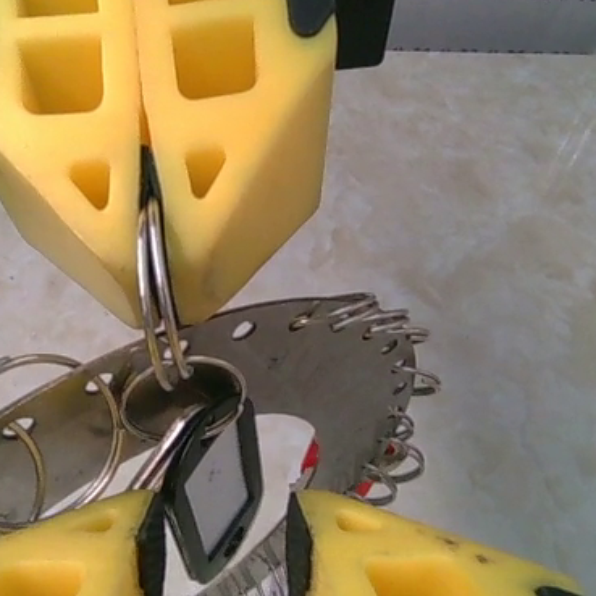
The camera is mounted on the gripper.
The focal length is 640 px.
Input: am I lined up on the black-tagged key at x=210, y=490 to within 4cm
Output: Yes
Input: how far do the fingers have to go forward to get to the black-tagged key at x=210, y=490
Use cm. Tell me briefly.
Output: Looks like 3.0cm.
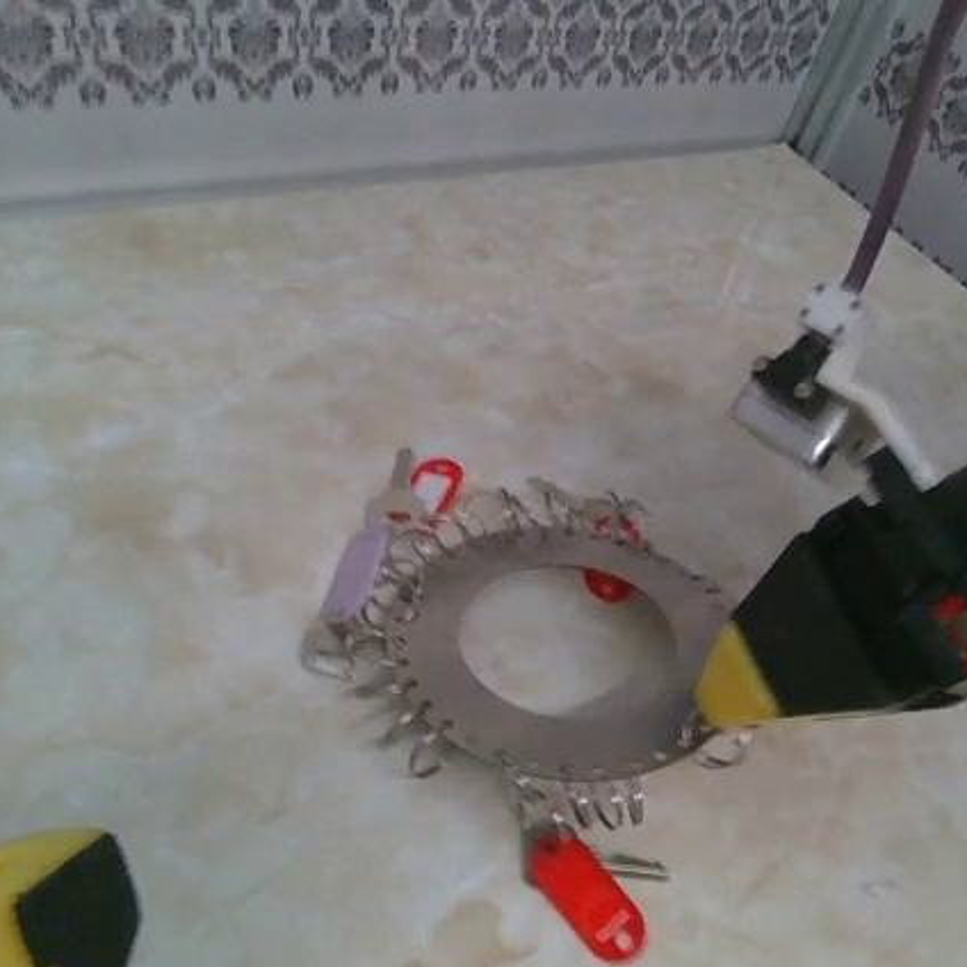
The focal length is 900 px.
Input: how far do the fingers have to go forward to get to the red key at x=587, y=895
Use cm. Tell me briefly.
Output: Looks like 15.1cm.
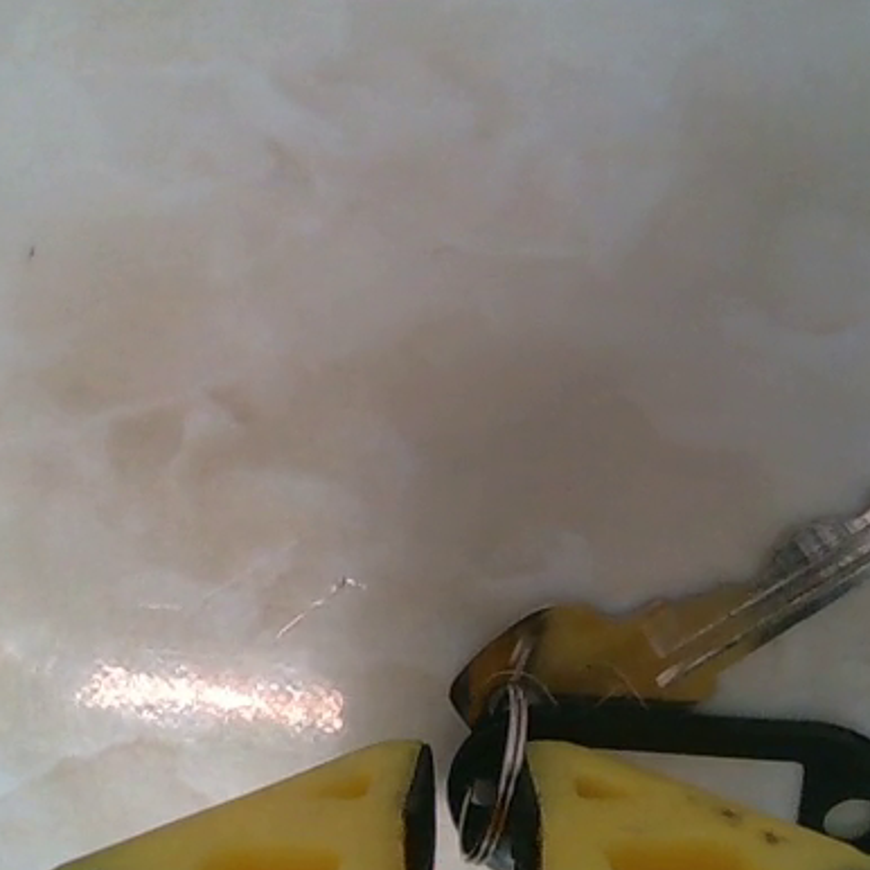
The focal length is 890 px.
Input: how far do the fingers have to go forward to get to the yellow-headed key at x=762, y=596
Use cm. Tell me briefly.
Output: Looks like 0.6cm.
